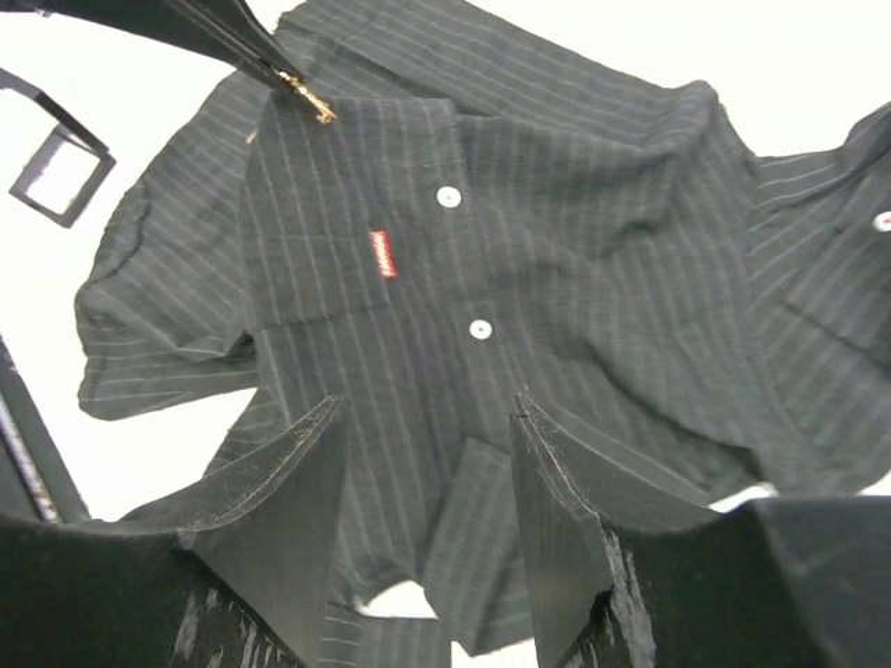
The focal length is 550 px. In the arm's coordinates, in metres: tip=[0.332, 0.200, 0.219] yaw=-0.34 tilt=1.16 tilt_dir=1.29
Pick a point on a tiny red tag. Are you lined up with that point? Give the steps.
Tiny red tag: pixel (379, 237)
Spot straight below the gripper: (482, 455)
Error right in the picture ≈ -0.048 m
Error up in the picture ≈ 0.115 m
Picture right, in the arm's axes = (cos(yaw), sin(yaw)) = (cos(-0.34), sin(-0.34)) = (0.943, -0.333)
Picture up, in the arm's axes = (-sin(yaw), cos(yaw)) = (0.333, 0.943)
Move = error right * picture right + error up * picture up = -0.048 * (0.943, -0.333) + 0.115 * (0.333, 0.943) = (-0.007, 0.124) m
New position = tip + move = (0.332, 0.200) + (-0.007, 0.124) = (0.325, 0.324) m
Distance to move = sqrt((-0.007)^2 + 0.124^2) = 0.124 m
Lined up (within 0.02 m)? 0.124 >= 0.02, so no
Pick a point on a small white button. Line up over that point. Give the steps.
Small white button: pixel (447, 195)
Spot straight below the gripper: (482, 455)
Error right in the picture ≈ -0.013 m
Error up in the picture ≈ 0.151 m
Picture right, in the arm's axes = (cos(yaw), sin(yaw)) = (cos(-0.34), sin(-0.34)) = (0.943, -0.333)
Picture up, in the arm's axes = (-sin(yaw), cos(yaw)) = (0.333, 0.943)
Move = error right * picture right + error up * picture up = -0.013 * (0.943, -0.333) + 0.151 * (0.333, 0.943) = (0.038, 0.147) m
New position = tip + move = (0.332, 0.200) + (0.038, 0.147) = (0.370, 0.347) m
Distance to move = sqrt(0.038^2 + 0.147^2) = 0.152 m
Lined up before moving (within 0.02 m)? 0.152 >= 0.02, so no
